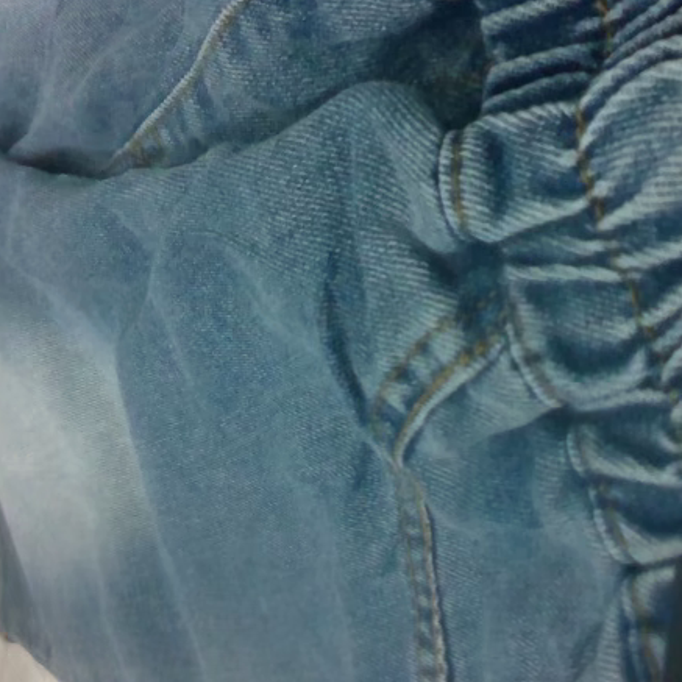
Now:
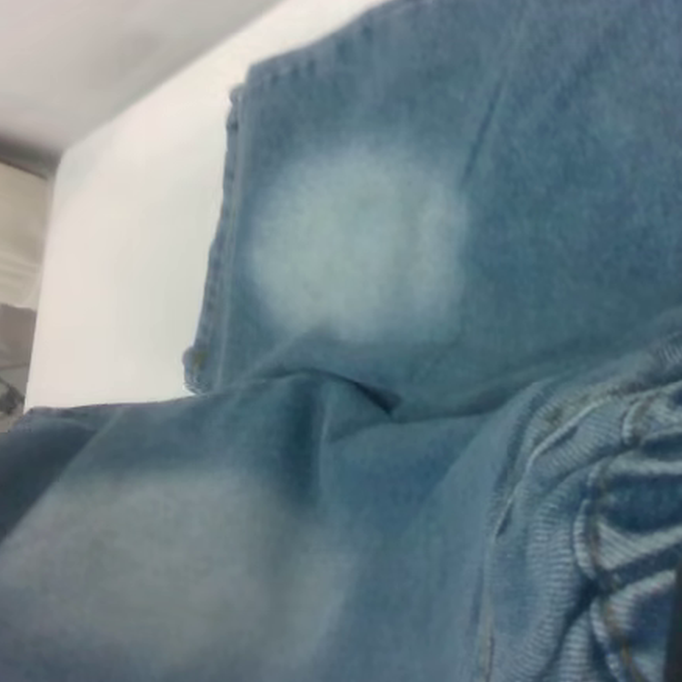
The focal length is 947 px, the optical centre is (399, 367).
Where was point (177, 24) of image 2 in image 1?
out of view
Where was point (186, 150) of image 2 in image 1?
out of view
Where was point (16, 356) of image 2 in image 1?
out of view
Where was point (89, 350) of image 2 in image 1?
out of view
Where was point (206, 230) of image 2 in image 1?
out of view
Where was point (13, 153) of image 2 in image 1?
out of view
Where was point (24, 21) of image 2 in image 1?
out of view
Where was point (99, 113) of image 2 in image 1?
out of view
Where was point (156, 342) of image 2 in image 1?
out of view
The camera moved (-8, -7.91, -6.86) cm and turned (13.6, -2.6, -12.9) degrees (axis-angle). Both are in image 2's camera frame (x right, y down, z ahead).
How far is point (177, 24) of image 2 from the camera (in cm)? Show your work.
In image 1: out of view, so can't triangulate
Depth ≈ 72.8 cm
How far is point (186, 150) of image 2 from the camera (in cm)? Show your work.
In image 1: out of view, so can't triangulate
Depth ≈ 67.7 cm
